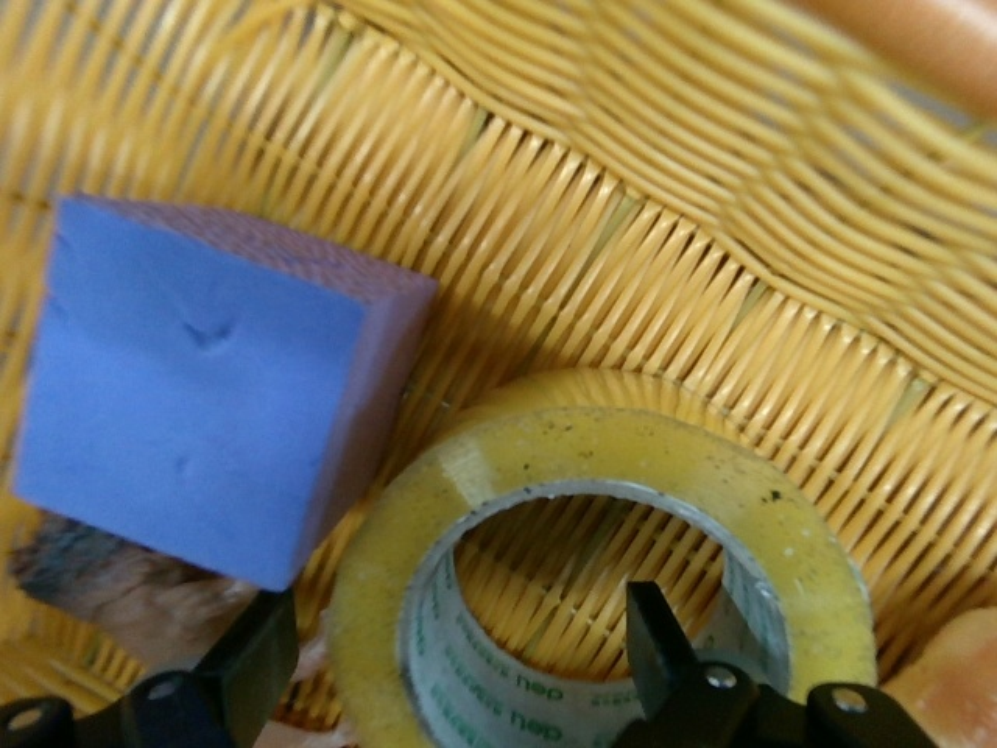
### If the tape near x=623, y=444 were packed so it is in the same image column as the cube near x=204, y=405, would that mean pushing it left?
yes

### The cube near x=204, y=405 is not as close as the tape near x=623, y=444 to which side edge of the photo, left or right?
right

